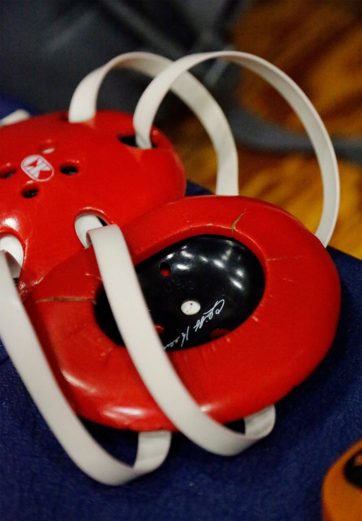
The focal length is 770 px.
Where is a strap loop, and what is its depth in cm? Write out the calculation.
Location: (157, 357)
Opposite edges: (88, 232), (231, 454)
Span in pixels = √((231 − 88)² + (454 − 232)²) = 264 px
Real span ≈ 8.3 cm
Depth = focal length × real span ÷ span in pixels = 770 × 8.3 ÷ 264 = 24.2 cm
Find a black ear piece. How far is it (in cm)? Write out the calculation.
Location: (194, 291)
Opposite edges: (99, 325), (260, 266)
Span in pixels = √((260 − 99)² + (325 − 266)²) = 171 px
Real span ≈ 6.6 cm
Depth = focal length × real span ÷ span in pixels = 770 × 6.6 ÷ 171 = 29.7 cm
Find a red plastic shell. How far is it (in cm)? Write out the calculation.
Location: (220, 360)
Opposite edges: (48, 357), (337, 282)
Span in pixels = √((337 − 48)² + (357 − 282)²) = 299 px
Real span ≈ 10.5 cm
Depth = focal length × real span ÷ span in pixels = 770 × 10.5 ÷ 299 = 27.0 cm
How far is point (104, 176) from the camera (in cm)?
31.4
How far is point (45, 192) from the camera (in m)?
0.306
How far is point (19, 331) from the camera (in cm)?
24.6
